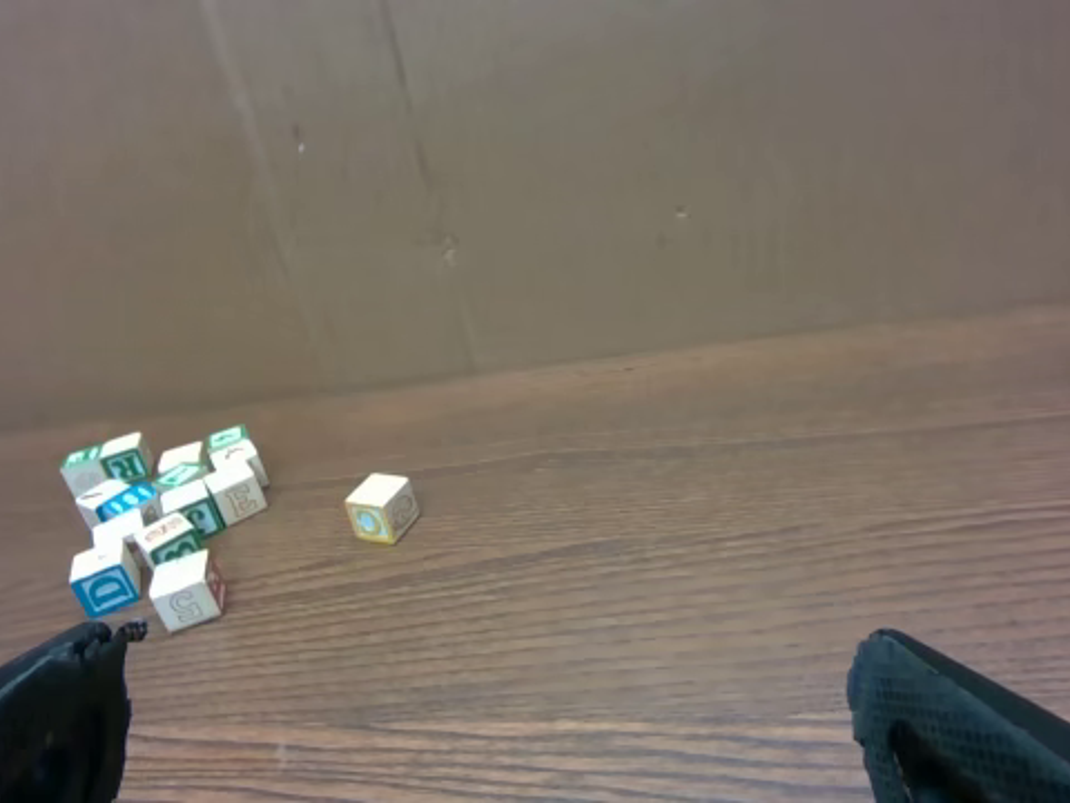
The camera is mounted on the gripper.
Prompt: If the gripper drifted off the blue-lettered cube located at (103, 581) and ended up over the pale wooden cube located at (382, 505), which way did it drift, left or right?
Response: right

Prompt: To push the blue-lettered cube located at (103, 581) toward the pale wooden cube located at (382, 505), which side of the blue-lettered cube located at (103, 581) does my hand go on, left or right, from the camera's view?
Response: left

